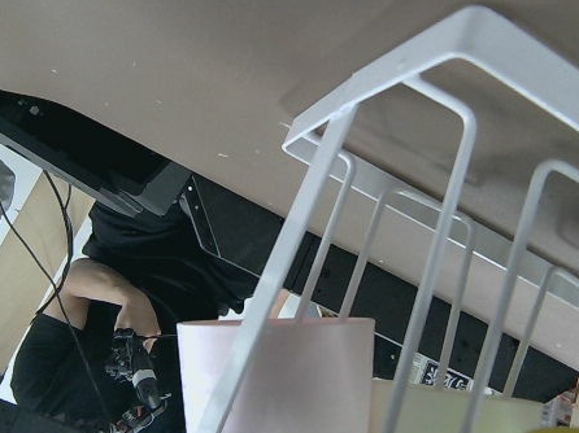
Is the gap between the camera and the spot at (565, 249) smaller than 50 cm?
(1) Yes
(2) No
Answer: (1) Yes
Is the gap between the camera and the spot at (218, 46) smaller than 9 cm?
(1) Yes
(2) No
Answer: (2) No
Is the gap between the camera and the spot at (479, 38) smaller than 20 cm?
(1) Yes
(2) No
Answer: (1) Yes
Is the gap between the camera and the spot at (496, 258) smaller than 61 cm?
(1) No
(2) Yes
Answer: (2) Yes
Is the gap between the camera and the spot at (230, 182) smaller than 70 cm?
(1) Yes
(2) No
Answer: (1) Yes
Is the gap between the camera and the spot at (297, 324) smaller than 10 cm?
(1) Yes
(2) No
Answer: (2) No
